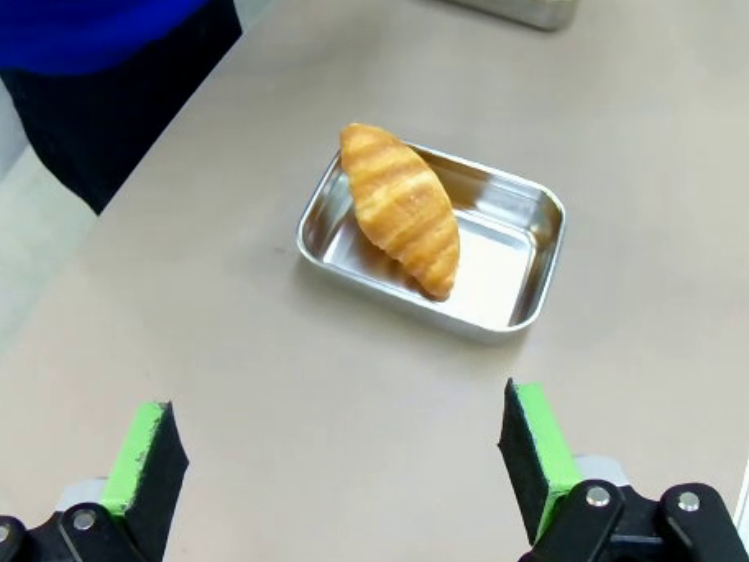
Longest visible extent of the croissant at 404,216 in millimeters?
123
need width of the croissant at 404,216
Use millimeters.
67
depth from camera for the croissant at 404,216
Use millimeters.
424
